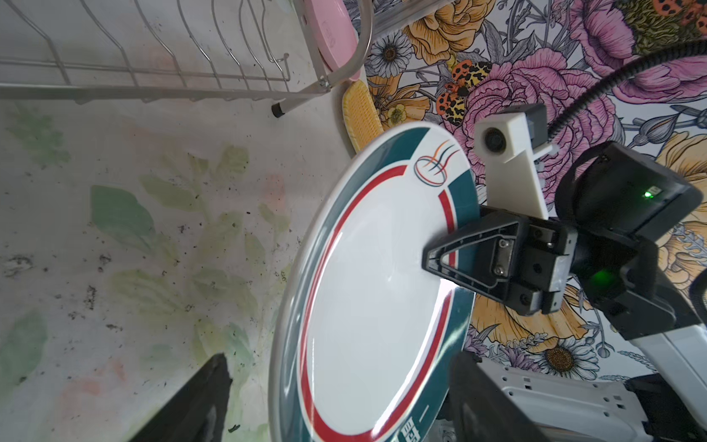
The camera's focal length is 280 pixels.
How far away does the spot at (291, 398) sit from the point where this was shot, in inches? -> approx. 4 inches
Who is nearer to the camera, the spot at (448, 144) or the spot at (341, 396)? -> the spot at (341, 396)
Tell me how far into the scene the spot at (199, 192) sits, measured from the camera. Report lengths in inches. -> approx. 9 inches
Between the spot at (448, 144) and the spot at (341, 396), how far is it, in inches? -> approx. 6 inches
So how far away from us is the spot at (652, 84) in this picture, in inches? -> approx. 23 inches
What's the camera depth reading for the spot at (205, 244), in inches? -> approx. 9 inches
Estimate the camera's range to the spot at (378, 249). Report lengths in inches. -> approx. 7 inches
